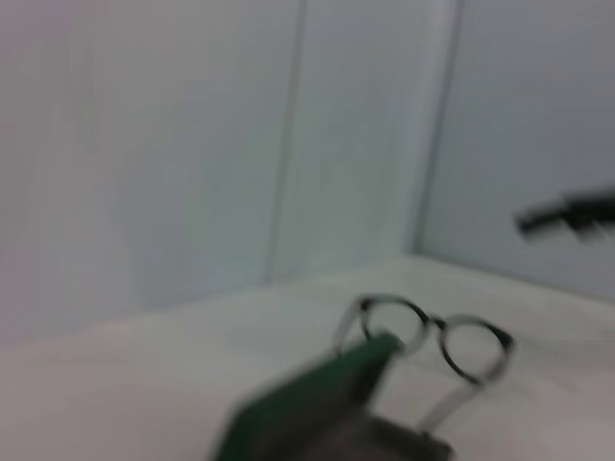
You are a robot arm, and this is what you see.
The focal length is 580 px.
How far does the case near (317, 404) lie from the point of view of this shot? Answer in a sentence. Answer: From the lens, the case near (317, 404) is about 299 mm away.
Please tell me the depth of the point at (405, 259) as seen from the camera. Answer in a sentence. Answer: The distance between the lens and the point at (405, 259) is 953 mm.
Can you tell how far the point at (141, 424) is from the camera? Answer in a sentence. Answer: The distance from the camera to the point at (141, 424) is 388 mm.
Now determine: the point at (156, 111) or the point at (283, 311), which is farther from the camera? Answer in a sentence. Answer: Between the point at (156, 111) and the point at (283, 311), the object deeper in the scene is the point at (283, 311).
What's the depth to the point at (72, 348)? Answer in a sentence. Answer: Seen from the camera, the point at (72, 348) lies at a depth of 486 mm.
ok so the point at (569, 81) and the point at (73, 327), which one is further away from the camera in this shot
Answer in a sentence. Answer: Checking the point at (569, 81) against the point at (73, 327), the farther from the camera turns out to be the point at (569, 81).
Work out how far the case near (317, 404) is from the point at (283, 311). Answer in a sentence. Answer: The actual distance between the case near (317, 404) and the point at (283, 311) is close to 336 mm.
how far is the point at (156, 111) from the point at (141, 424) in real life
Answer in a sentence. Answer: In the real scene, the point at (141, 424) and the point at (156, 111) are separated by 277 mm, point to point.
